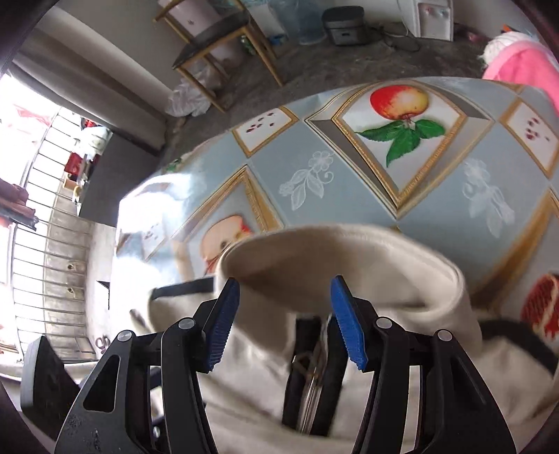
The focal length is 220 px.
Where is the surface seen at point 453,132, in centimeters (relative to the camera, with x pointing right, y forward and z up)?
(14.3, 12.6, 8.2)

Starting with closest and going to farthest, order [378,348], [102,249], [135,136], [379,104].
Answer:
[378,348] < [379,104] < [135,136] < [102,249]

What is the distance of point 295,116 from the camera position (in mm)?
214

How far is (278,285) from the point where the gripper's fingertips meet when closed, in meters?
0.014

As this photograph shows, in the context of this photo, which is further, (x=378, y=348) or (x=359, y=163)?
(x=359, y=163)

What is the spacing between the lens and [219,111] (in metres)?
1.067

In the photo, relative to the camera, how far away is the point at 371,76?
734 mm

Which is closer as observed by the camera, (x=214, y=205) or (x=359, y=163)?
(x=359, y=163)

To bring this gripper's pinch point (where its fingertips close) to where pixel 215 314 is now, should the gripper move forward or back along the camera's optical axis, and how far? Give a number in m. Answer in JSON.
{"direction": "back", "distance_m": 0.047}

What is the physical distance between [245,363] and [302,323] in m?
0.067

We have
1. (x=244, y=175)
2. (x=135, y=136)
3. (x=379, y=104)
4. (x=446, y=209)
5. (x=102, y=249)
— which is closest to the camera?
(x=446, y=209)

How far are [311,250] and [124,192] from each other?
1437 mm

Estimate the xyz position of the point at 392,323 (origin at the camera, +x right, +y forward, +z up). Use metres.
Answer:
(0.043, 0.073, -0.039)

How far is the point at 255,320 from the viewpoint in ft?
0.447

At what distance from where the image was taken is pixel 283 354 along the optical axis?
0.444ft

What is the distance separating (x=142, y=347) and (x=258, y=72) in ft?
4.614

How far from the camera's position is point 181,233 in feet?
0.799

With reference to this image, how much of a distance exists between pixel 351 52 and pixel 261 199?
3.800 feet

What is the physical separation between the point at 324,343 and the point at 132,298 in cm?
30.6

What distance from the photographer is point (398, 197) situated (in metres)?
0.149

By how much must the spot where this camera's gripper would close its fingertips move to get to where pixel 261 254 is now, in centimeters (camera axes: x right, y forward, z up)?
(-1.7, 0.4, 2.0)

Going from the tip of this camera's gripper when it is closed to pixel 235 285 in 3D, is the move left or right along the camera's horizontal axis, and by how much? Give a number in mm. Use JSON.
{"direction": "left", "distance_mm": 28}

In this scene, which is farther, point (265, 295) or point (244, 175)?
point (244, 175)

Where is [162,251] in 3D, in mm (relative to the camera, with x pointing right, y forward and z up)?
(-168, 255, -31)

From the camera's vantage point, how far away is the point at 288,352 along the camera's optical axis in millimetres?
136

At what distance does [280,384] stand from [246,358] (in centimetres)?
3.6

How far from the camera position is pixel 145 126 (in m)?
1.034
